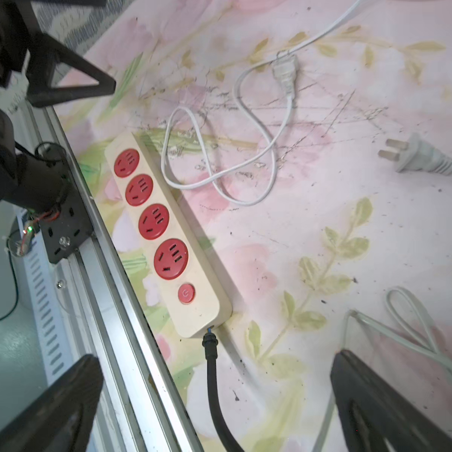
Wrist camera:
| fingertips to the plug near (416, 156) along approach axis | 13.7 cm. |
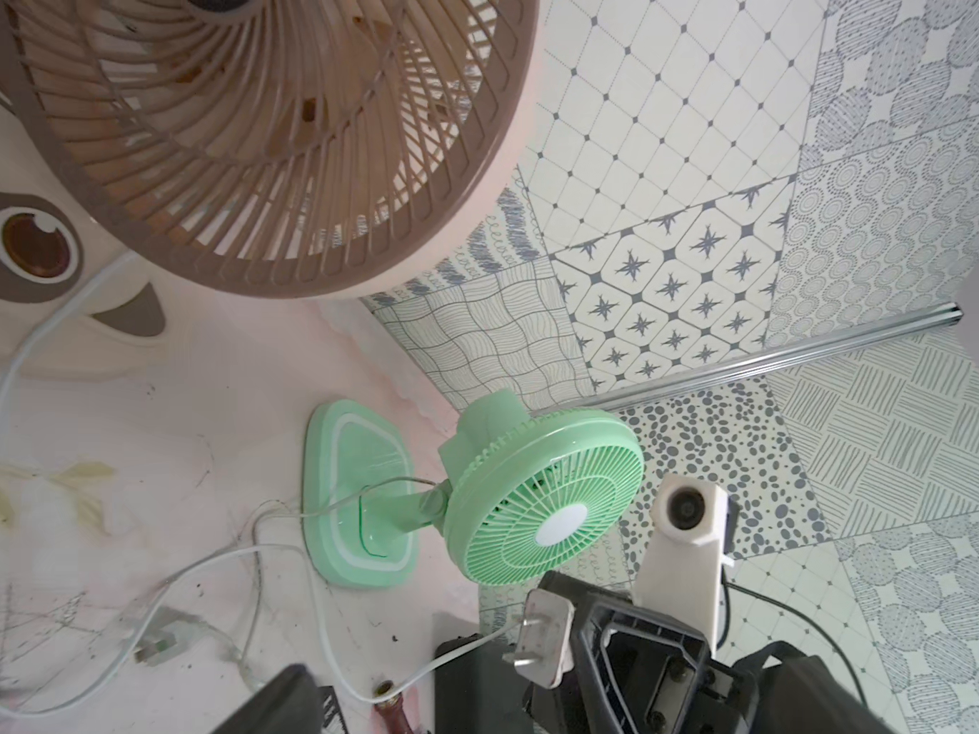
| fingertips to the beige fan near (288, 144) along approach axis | 16.3 cm. |
